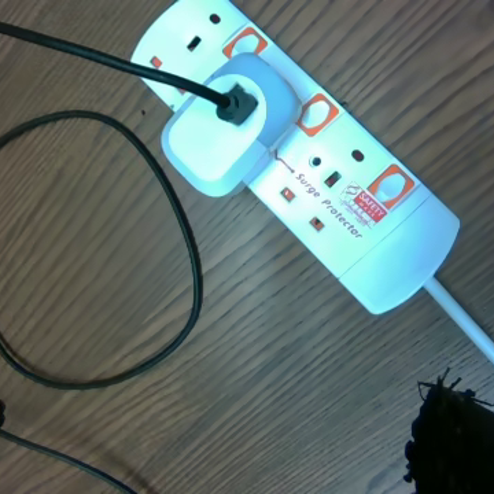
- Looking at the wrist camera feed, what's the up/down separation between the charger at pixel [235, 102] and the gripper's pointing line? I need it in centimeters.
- up by 4.6 centimetres
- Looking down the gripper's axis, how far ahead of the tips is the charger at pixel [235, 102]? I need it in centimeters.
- 13.7 centimetres
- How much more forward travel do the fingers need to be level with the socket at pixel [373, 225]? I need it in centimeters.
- 14.4 centimetres
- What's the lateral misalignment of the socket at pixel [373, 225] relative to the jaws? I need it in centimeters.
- right by 8.7 centimetres
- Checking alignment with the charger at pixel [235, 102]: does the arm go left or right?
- right
